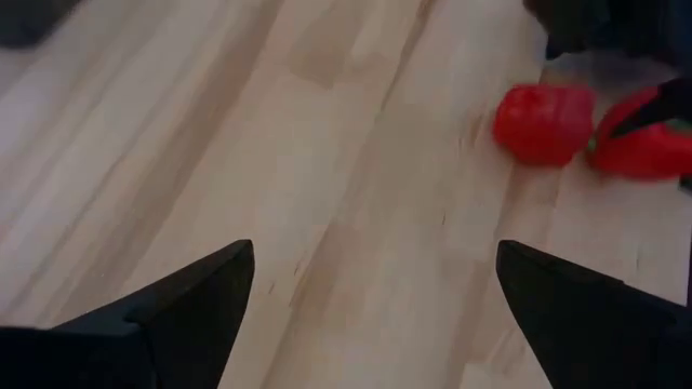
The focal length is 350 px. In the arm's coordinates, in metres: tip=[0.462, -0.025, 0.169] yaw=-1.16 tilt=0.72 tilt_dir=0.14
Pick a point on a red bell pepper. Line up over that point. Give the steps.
Red bell pepper: at (544, 124)
Going straight down, the gripper lands at: (315, 295)
Gap right in the picture ≈ 0.181 m
Gap up in the picture ≈ 0.134 m
Picture right, in the arm's axes = (cos(yaw), sin(yaw)) = (cos(-1.16), sin(-1.16)) = (0.399, -0.917)
Picture up, in the arm's axes = (-sin(yaw), cos(yaw)) = (0.917, 0.399)
Move = gap right * picture right + gap up * picture up = 0.181 * (0.399, -0.917) + 0.134 * (0.917, 0.399) = (0.195, -0.113) m
Goal = tip + move = (0.462, -0.025) + (0.195, -0.113) = (0.657, -0.138) m
Length of the move = sqrt(0.195^2 + (-0.113)^2) = 0.225 m
Lined up before the move (within 0.02 m)? 0.225 >= 0.02, so no
